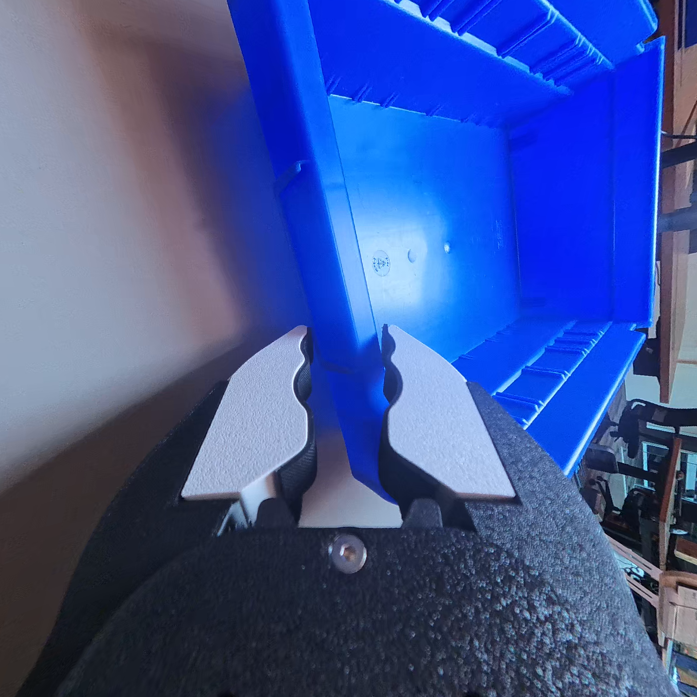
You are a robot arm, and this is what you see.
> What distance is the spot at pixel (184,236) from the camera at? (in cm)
12.2 cm
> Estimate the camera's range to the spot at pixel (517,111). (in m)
0.247 m
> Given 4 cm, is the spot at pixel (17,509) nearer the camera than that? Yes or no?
No
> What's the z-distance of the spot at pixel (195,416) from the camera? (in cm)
8.1 cm
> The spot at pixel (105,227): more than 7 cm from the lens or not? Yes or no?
Yes
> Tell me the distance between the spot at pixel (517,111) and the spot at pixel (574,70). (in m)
0.040 m
